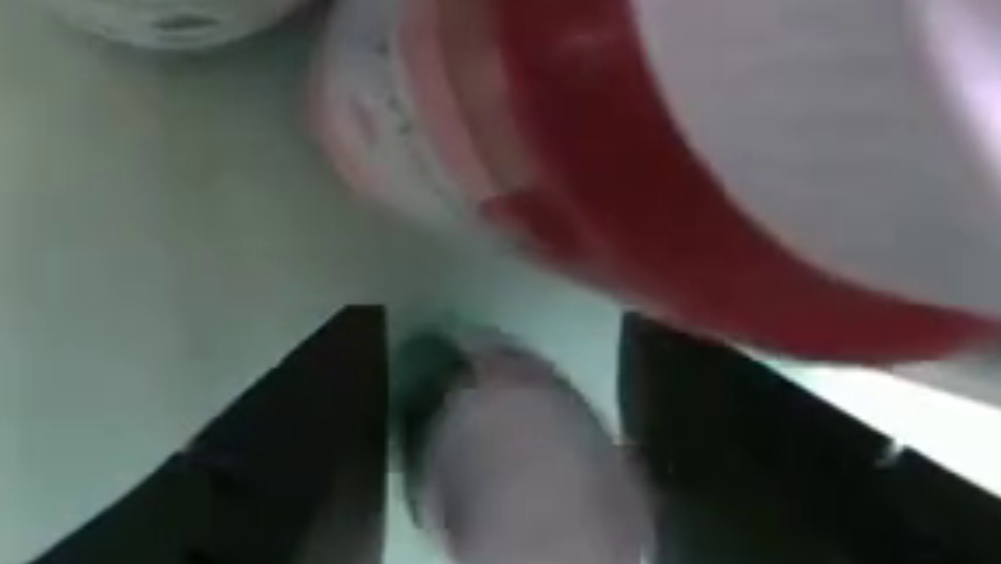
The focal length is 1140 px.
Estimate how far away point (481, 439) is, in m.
0.10
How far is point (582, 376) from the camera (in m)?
0.13
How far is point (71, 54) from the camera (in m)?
0.12
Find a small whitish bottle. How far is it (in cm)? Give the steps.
Position in the image: (526, 502)
Opposite edges: (434, 541), (603, 428)
Apparent span = √((603 − 434)² + (541 − 428)²) = 203 px
True span ≈ 1.8 cm
Distance = focal length × true span ÷ apparent span = 1140 × 1.8 ÷ 203 = 10.1 cm
